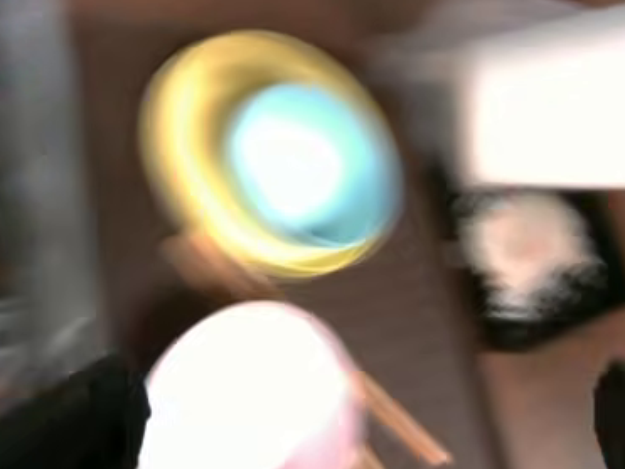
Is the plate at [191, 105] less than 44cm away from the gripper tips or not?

Yes

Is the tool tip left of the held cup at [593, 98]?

Yes

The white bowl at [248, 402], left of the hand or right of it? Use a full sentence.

The side of the gripper that the white bowl at [248, 402] is on is the left.

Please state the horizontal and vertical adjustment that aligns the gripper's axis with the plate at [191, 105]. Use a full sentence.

Aligning the claw with the plate at [191, 105] in the gripper's own frame takes 0.120m to the left and 0.039m down.

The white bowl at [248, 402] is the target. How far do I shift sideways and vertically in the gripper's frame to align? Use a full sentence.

To line the gripper up with the white bowl at [248, 402] in its own frame, it should move 0.069m to the left and 0.175m down.

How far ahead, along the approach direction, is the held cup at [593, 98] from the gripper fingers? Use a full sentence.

Looking down the gripper's axis, the fingertips are behind the held cup at [593, 98] by 0.115m.

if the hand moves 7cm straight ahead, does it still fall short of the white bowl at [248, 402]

Yes

